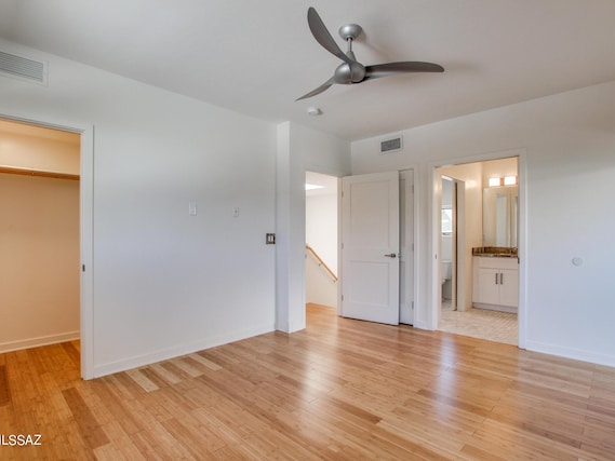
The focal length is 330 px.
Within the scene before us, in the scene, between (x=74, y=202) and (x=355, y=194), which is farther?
(x=355, y=194)

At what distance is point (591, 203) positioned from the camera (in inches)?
130

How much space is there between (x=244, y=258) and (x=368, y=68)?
242cm

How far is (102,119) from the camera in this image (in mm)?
2782

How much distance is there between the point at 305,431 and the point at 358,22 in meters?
2.64

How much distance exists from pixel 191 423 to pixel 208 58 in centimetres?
269

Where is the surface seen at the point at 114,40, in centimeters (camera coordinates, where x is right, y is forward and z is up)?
(-140, 234, 138)

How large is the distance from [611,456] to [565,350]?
5.67 feet

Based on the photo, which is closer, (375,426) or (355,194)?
(375,426)

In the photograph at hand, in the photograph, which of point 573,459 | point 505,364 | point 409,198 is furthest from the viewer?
point 409,198

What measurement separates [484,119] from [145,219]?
12.5 ft

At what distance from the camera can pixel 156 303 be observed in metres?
3.10

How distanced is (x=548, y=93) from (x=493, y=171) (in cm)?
258

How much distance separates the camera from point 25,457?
5.74ft

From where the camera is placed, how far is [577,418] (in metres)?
2.29

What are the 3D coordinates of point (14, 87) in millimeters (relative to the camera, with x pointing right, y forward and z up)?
(-2170, 2363, 1056)

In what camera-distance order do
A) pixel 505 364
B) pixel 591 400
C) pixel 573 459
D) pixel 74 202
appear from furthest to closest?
pixel 74 202 → pixel 505 364 → pixel 591 400 → pixel 573 459

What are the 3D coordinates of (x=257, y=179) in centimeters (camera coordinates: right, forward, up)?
(-61, 400, 62)

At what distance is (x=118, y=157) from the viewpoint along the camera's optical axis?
286 centimetres

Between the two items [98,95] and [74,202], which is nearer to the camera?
[98,95]

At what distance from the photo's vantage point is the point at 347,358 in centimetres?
328

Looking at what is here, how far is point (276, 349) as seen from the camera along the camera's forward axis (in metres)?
3.51

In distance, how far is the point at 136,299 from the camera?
297 cm
